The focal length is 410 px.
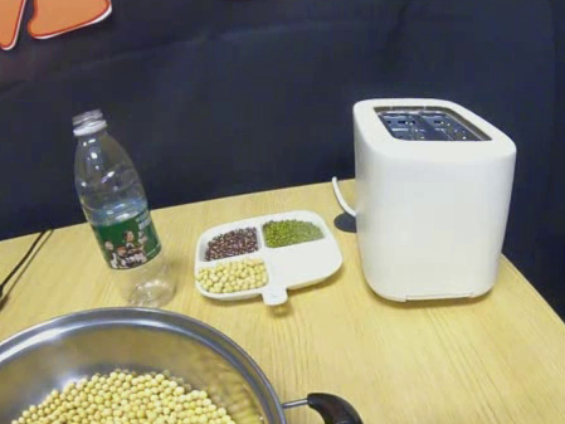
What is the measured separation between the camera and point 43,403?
0.242 metres

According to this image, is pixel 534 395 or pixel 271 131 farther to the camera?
pixel 271 131

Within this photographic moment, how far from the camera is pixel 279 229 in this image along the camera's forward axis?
479mm

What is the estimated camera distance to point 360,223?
1.319ft

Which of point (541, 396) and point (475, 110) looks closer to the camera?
point (541, 396)

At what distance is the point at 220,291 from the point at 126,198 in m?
0.132

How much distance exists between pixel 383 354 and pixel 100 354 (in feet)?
0.731

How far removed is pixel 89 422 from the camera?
0.230 metres

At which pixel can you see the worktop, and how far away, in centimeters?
(500, 404), 21.9 centimeters

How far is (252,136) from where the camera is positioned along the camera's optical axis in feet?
2.138

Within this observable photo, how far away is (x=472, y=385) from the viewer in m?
0.241

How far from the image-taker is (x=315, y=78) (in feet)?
2.023

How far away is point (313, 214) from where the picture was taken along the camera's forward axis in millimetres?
495

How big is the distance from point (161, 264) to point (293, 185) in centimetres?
35.6

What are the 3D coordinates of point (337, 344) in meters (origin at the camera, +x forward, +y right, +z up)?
(0.306, 0.046, -0.120)

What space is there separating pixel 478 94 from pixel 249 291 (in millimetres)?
550

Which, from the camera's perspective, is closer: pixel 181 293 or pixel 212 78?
pixel 181 293

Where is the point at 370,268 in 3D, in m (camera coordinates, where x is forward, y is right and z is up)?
(0.347, 0.078, -0.056)
